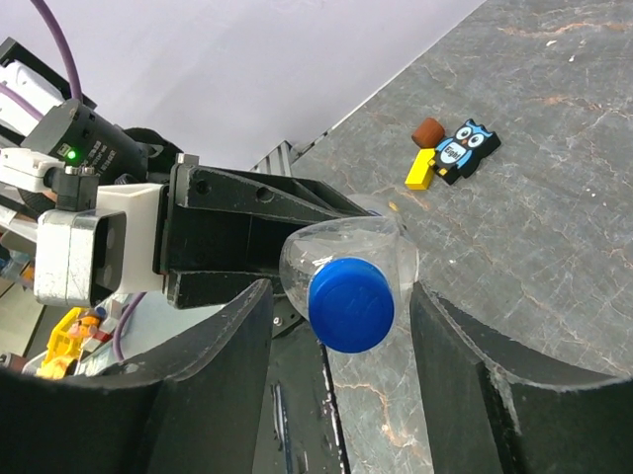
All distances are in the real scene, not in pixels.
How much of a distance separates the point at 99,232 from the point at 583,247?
0.332 m

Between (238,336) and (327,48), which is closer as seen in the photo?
(238,336)

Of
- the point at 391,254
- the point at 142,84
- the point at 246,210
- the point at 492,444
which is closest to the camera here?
the point at 492,444

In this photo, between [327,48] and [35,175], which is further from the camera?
[327,48]

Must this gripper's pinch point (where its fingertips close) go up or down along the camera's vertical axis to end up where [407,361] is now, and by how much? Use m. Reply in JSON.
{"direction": "down", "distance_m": 0.094}

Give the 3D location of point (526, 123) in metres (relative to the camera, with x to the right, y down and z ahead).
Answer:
(0.219, -0.118, 0.428)

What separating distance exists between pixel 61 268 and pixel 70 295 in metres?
0.013

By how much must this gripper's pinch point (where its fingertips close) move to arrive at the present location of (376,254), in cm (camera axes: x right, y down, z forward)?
(1.5, -1.0, 2.2)

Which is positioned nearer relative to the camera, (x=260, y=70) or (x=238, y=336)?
(x=238, y=336)

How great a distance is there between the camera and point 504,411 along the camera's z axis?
61mm

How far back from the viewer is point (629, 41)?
0.393 meters

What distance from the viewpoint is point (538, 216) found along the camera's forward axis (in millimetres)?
362

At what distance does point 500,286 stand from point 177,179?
0.270 metres

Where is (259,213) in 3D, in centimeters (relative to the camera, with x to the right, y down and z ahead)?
(-3.0, -1.3, 23.7)

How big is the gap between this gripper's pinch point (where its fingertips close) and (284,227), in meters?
0.133

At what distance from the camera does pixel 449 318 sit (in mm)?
103

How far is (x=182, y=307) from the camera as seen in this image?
0.229 metres

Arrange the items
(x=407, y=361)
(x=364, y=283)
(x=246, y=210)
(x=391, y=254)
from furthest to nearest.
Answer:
(x=407, y=361) > (x=246, y=210) > (x=391, y=254) > (x=364, y=283)

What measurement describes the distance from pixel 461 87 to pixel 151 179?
405mm

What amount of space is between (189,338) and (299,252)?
0.110 metres

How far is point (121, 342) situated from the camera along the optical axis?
31.38 inches

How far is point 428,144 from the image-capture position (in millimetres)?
491

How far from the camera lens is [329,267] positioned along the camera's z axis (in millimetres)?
152

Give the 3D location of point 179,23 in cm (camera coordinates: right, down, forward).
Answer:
(-20.1, -31.6, 64.3)

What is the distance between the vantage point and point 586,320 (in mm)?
293

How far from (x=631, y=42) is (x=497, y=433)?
48.2 centimetres

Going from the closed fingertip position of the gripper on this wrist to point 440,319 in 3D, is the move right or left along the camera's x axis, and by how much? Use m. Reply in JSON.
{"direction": "right", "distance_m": 0.022}
